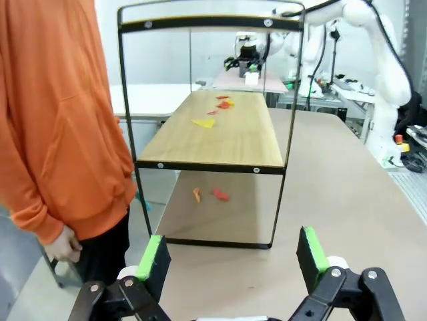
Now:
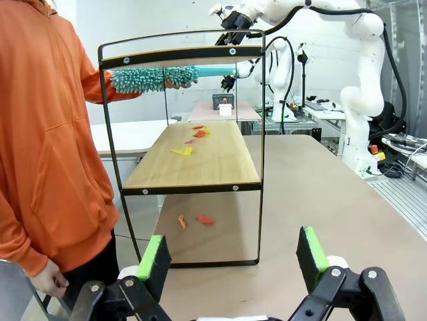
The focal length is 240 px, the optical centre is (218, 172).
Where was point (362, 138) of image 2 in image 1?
[388, 126]
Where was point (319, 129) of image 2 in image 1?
[345, 109]
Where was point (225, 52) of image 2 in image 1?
[259, 23]
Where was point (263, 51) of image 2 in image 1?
[302, 26]
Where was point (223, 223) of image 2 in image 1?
[239, 200]
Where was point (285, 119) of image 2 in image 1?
[312, 94]
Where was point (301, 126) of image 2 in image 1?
[327, 103]
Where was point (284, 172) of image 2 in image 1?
[307, 152]
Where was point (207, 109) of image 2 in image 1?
[233, 76]
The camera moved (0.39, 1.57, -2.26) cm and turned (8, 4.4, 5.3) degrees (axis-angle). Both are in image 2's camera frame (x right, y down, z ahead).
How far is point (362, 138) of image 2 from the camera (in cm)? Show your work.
Same point in image 1: (388, 126)
Lens distortion: too large to triangulate
Depth ≈ 89.4 cm
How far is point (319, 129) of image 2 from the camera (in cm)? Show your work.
Same point in image 1: (345, 109)
Lens distortion: too large to triangulate
Depth ≈ 195.8 cm
